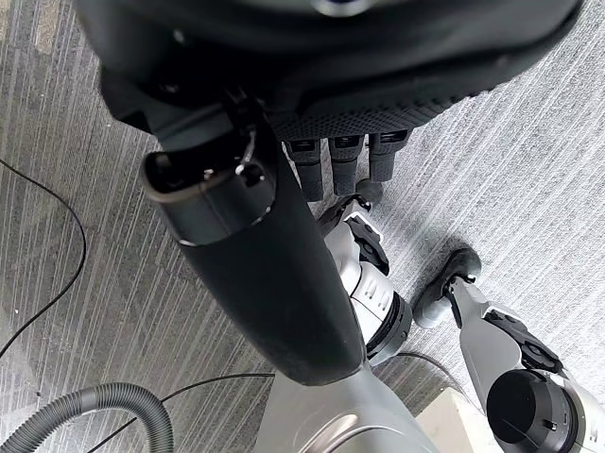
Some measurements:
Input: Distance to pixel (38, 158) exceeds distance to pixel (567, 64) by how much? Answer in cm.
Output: 18.6 centimeters.
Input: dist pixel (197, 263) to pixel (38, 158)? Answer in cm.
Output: 83.1 centimeters.
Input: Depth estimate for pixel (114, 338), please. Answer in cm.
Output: 80.8 centimeters.
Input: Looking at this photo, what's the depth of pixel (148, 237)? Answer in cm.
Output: 66.5 centimeters.
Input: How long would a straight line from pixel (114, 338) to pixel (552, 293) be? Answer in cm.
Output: 108.3 centimeters.
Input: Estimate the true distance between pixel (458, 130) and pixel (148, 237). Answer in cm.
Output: 68.5 centimeters.
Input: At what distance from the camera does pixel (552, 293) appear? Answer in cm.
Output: 58.3 centimeters.
